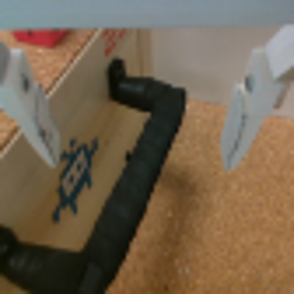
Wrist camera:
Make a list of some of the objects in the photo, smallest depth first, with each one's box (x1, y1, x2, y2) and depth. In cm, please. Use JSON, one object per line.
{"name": "red object", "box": [14, 32, 66, 49], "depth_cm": 27.8}
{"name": "wooden drawer", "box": [0, 28, 147, 248], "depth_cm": 30.5}

